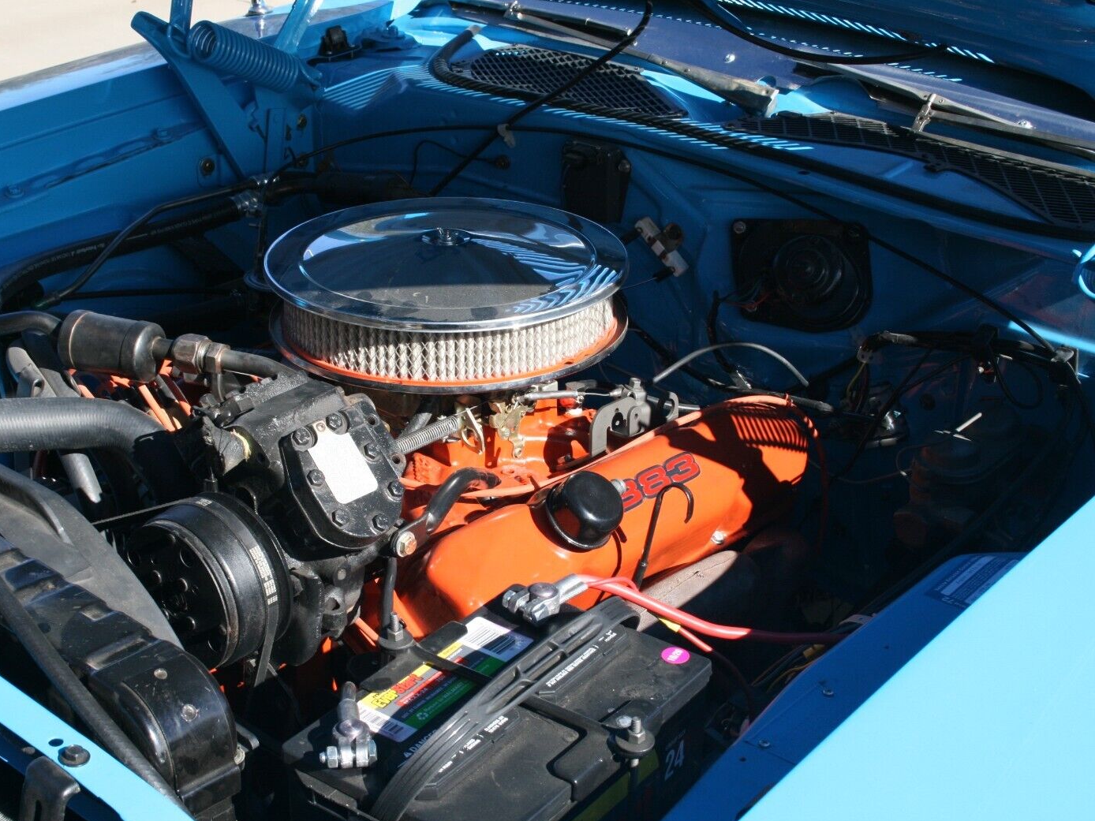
Of the battery label sticker at 439,684 and the coil spring at 242,56, which sits deeper in the scene?
coil spring

Measure the straight-line distance from the radiator hose at 26,433 to the coil spring at 242,56. Use meters. Digits only.
0.61

How far from the camera would you say pixel 670,464 is, in meters? Digits only.
1.65

What distance is the battery terminal clamp at 543,598 from the camera at, in meters? Digits only.
1.38

What is the distance between the camera and the radiator hose at 26,433, in meters? Digits only.
1.50

